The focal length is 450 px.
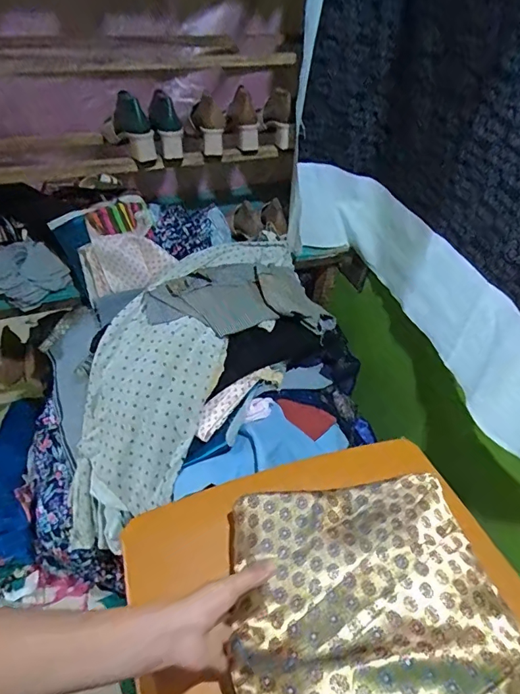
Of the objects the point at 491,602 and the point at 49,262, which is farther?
the point at 49,262

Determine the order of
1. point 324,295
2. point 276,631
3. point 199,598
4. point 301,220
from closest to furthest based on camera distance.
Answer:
point 199,598
point 276,631
point 301,220
point 324,295

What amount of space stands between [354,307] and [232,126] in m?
0.608

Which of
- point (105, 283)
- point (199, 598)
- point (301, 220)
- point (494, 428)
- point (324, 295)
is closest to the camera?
point (199, 598)

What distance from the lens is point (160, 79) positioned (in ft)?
3.617

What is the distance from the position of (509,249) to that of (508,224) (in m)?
0.041

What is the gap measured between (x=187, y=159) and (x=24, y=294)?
49.1cm

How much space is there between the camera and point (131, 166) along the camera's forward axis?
1.031 metres

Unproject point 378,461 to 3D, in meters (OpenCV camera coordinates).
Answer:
(0.181, 0.175, 0.686)

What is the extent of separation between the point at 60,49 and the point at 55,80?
3.72 inches

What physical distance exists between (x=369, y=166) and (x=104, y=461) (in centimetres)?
91.3

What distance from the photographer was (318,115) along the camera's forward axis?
42.49 inches

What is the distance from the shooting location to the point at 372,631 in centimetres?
44.1

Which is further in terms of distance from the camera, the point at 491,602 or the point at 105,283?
the point at 105,283

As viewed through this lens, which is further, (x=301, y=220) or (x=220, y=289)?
(x=301, y=220)

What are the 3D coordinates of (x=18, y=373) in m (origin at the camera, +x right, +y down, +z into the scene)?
(-0.719, 0.077, 1.330)

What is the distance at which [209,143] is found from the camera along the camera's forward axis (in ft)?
3.331

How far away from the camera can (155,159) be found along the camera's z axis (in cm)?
100.9

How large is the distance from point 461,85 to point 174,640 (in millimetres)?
975

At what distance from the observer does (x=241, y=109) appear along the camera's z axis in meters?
1.022

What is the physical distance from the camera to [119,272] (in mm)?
1003

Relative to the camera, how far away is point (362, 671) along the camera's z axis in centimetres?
41.2

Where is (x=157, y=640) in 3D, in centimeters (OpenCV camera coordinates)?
(-8.7, 25.0, 38.1)
